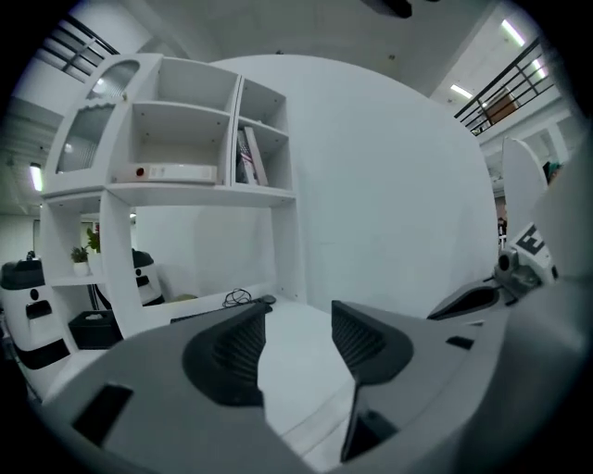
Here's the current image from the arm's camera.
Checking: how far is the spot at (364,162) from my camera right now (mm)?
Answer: 699 mm
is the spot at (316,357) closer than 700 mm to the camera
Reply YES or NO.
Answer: YES
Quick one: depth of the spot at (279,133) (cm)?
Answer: 58.6 cm
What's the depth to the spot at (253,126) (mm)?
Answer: 504 mm
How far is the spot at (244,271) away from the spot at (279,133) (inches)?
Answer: 35.0 in
